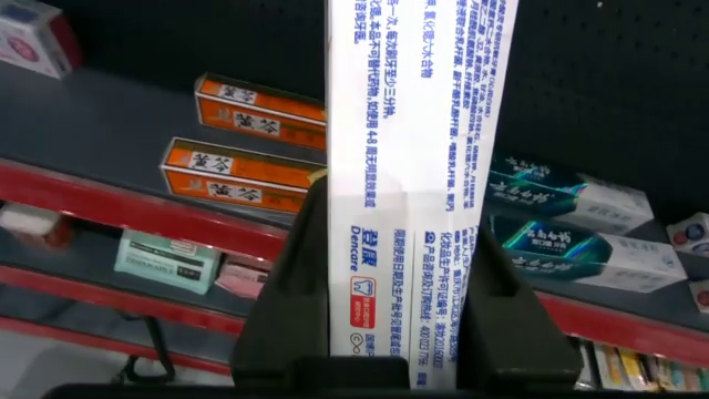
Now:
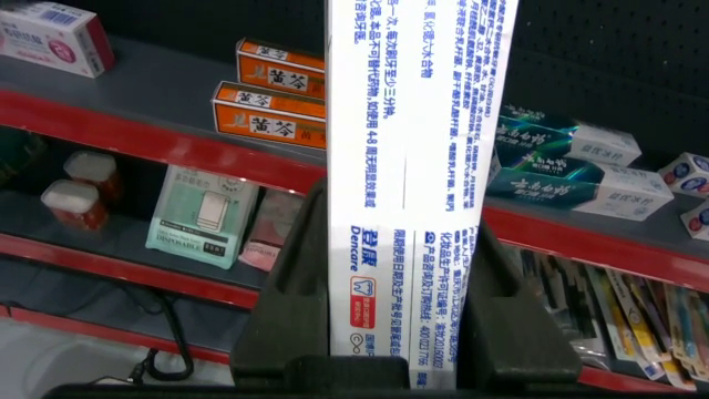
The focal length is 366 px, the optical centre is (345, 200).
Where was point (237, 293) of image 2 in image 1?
[214, 318]
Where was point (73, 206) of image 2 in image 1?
[33, 227]
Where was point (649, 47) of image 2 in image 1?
[670, 81]
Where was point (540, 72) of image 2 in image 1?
[546, 101]
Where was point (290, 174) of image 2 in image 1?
[258, 243]
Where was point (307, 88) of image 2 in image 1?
[279, 133]
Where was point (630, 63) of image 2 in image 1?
[647, 97]
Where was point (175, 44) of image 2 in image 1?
[129, 71]
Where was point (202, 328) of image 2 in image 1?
[183, 335]
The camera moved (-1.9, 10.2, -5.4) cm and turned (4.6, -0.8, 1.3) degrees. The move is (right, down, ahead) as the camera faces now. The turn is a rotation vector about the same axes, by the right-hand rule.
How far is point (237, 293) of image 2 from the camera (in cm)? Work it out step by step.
Match in image 1: (214, 318)
Lens distortion: small
Corrected for the turn = (214, 318) rotated by (-4.6, 0.8, -1.3) degrees = (219, 354)
Shift in y = 354 - 293 = 61 px
Pixels from centre = 354 - 200 = 154 px
Depth = (focal length · move down - pixels from centre · move ahead) / shift = (366 · 10.2 - 154 · (-5.4)) / 61 = (3733.2 - (-831.6)) / 61 = 4564.8 / 61 = 74.8 cm
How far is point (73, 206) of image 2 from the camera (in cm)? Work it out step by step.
Match in image 1: (33, 227)
Lens distortion: small
Corrected for the turn = (33, 227) rotated by (-4.6, 0.8, -1.3) degrees = (40, 263)
Shift in y = 263 - 206 = 57 px
Pixels from centre = 263 - 200 = 63 px
Depth = (focal length · move down - pixels from centre · move ahead) / shift = (366 · 10.2 - 63 · (-5.4)) / 57 = (3733.2 - (-340.2)) / 57 = 4073.4 / 57 = 71.5 cm
